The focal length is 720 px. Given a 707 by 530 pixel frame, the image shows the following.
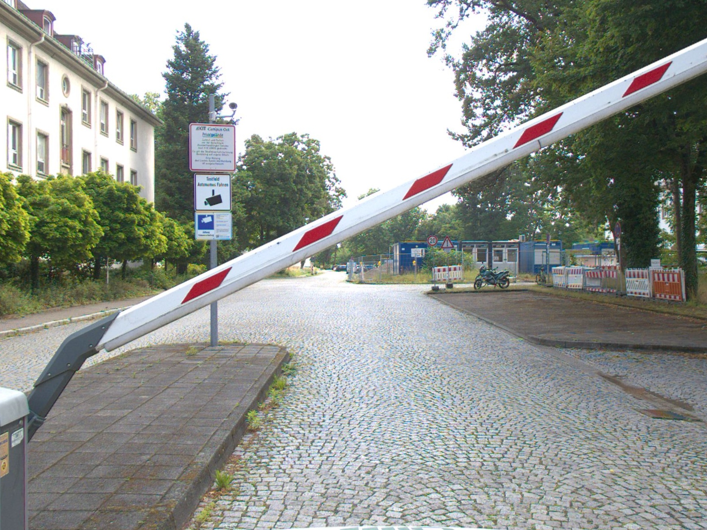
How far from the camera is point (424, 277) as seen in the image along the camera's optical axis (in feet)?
175

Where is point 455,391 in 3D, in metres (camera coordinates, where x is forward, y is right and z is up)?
(9.12, 1.30, -1.53)

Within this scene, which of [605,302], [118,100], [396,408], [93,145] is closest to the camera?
[396,408]

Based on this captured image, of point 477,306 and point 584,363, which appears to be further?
point 477,306

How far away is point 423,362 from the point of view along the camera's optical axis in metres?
11.9

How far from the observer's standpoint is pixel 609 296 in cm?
2904

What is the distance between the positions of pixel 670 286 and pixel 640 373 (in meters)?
14.6

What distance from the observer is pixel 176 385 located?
8.16 meters

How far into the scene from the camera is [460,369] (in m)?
11.2

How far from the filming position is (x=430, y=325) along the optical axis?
19176 millimetres

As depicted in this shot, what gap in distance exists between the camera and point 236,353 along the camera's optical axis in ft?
36.1

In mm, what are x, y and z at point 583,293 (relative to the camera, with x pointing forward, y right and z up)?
(30524, 9785, -1172)

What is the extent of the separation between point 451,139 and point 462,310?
71.8ft

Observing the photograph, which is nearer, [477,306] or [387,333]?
[387,333]

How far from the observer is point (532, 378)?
415 inches

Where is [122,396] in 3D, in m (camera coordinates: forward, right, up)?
(7.45, -2.38, -1.29)

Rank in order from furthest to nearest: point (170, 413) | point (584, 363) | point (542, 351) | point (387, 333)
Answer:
point (387, 333) → point (542, 351) → point (584, 363) → point (170, 413)

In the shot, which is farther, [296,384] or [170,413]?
[296,384]

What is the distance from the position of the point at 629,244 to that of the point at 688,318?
55.7ft

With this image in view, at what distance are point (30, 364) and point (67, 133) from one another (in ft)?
103

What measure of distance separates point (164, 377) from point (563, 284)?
3165 cm

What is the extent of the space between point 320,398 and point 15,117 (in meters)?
30.0

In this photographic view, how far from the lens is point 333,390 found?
9028mm
